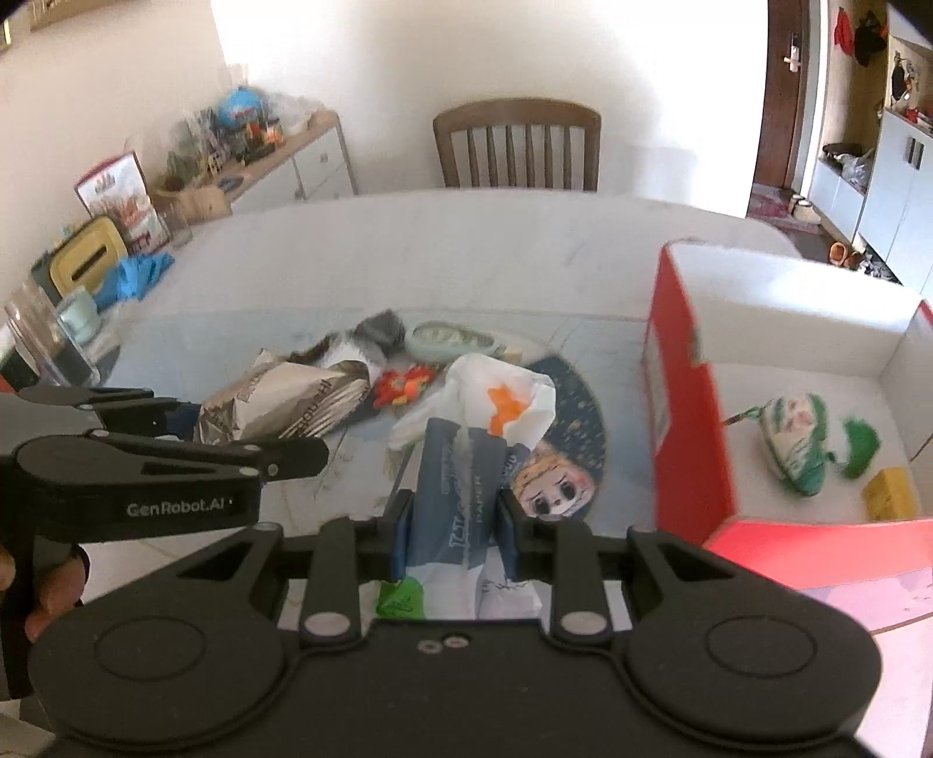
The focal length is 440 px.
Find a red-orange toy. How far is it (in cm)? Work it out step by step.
Pixel: (402, 387)
Opposite edges: (374, 392), (432, 380)
Size in pixels = sqrt((432 - 374)^2 + (392 - 380)^2) = 59 px
Physical size: about 4.8 cm
Distance from the camera = focal length * physical size / size in pixels = 440 * 4.8 / 59 = 35.8 cm
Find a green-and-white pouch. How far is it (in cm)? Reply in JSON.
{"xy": [795, 437], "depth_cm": 22.9}
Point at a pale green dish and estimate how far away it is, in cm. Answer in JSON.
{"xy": [448, 338], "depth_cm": 36.1}
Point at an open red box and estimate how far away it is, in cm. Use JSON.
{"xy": [688, 408], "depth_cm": 21.1}
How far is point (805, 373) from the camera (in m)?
0.30
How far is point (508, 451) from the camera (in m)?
0.13
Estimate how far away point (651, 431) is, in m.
0.30
